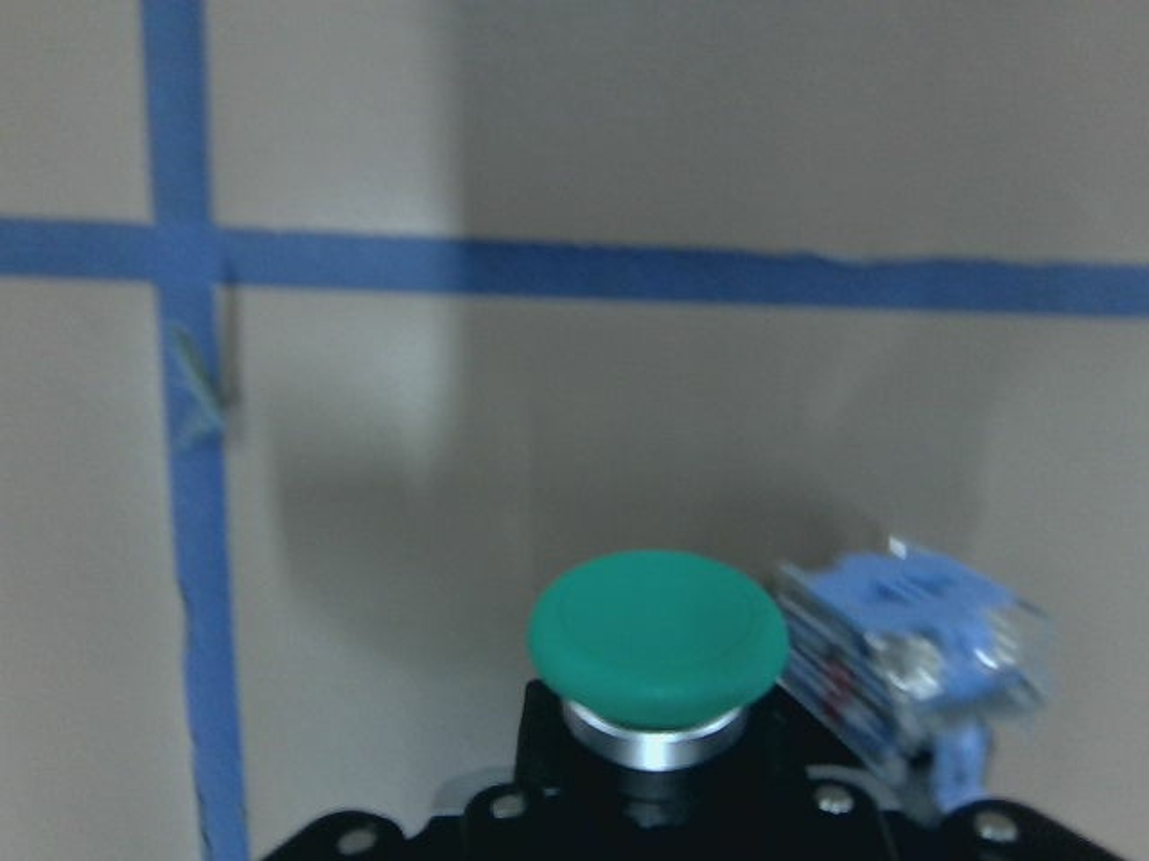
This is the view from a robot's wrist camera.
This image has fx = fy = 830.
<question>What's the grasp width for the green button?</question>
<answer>0.040 meters.</answer>
